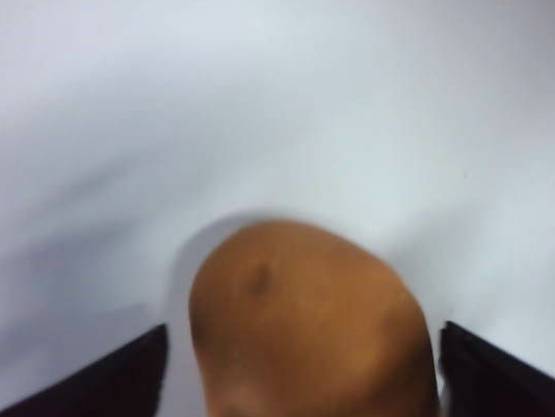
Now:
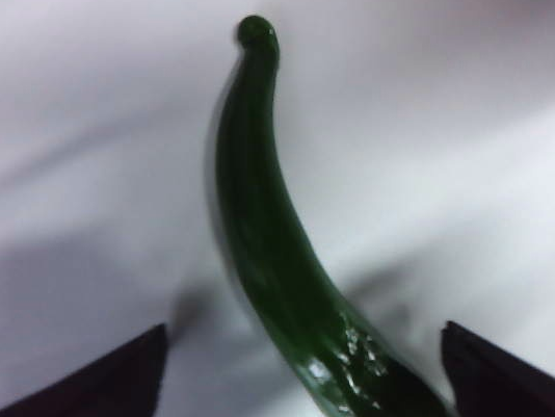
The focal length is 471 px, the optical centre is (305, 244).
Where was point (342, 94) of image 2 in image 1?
hidden
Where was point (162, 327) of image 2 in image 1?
on the gripper
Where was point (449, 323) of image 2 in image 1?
on the gripper
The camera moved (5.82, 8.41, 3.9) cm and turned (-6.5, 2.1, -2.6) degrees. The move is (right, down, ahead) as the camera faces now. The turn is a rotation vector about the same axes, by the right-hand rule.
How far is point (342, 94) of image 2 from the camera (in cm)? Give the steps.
In image 1: hidden, so can't triangulate
Estimated depth: about 15.4 cm
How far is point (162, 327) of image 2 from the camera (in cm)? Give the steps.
In image 1: it moves with the camera, so can't triangulate
Estimated depth: about 12.7 cm
